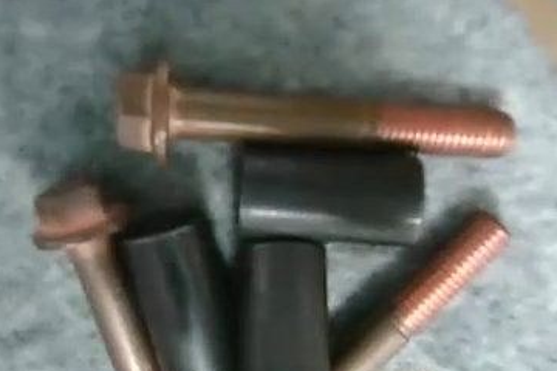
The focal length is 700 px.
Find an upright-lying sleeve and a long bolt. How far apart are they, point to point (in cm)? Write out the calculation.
Upright-lying sleeve: at (282, 328), depth: about 13.0 cm
Long bolt: at (308, 113), depth: about 12.8 cm
Gap in the image plane: about 4.0 cm
Depth gap = 13.0 - 12.8 = 0.2 cm
Total distance = sqrt(gap in the image plane^2 + depth gap^2) = sqrt(4.0^2 + 0.2^2) = 4.0 cm
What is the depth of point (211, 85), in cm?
13.5
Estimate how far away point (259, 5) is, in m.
0.132
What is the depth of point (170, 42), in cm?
13.3
